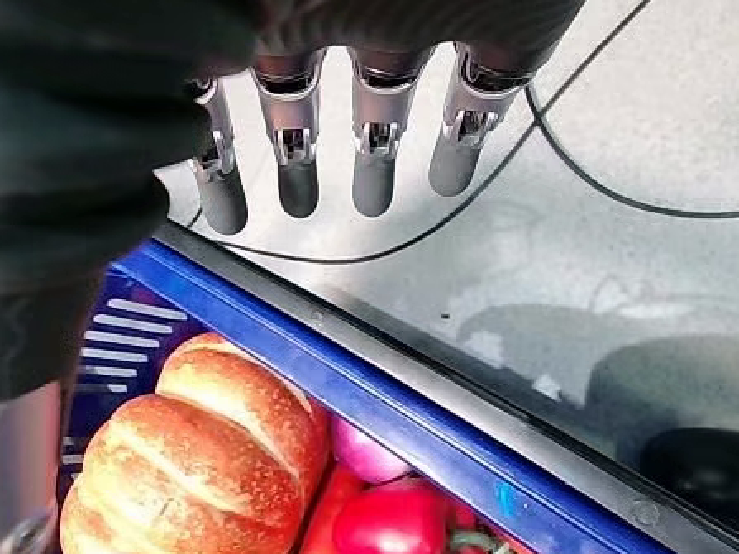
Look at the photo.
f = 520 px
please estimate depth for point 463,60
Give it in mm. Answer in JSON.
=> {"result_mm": 123}
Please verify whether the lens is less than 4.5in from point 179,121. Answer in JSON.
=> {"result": true}
